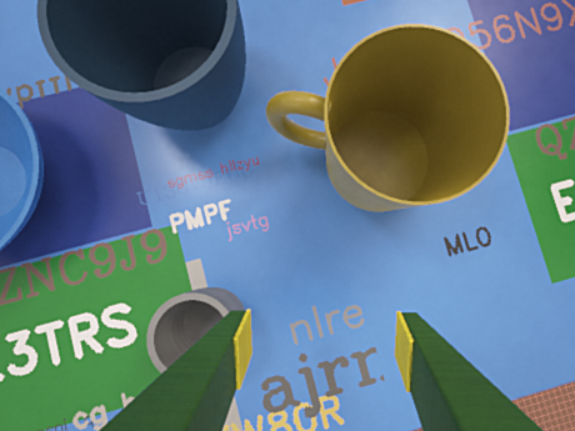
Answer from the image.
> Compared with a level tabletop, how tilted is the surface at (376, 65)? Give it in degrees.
87 degrees
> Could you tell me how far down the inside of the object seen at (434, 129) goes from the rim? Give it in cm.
7.9 cm
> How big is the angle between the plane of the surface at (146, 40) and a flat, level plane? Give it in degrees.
75 degrees
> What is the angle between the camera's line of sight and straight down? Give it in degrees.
6 degrees
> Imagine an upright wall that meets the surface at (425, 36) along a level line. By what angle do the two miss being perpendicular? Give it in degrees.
87 degrees
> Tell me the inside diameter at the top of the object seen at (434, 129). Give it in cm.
7.1 cm
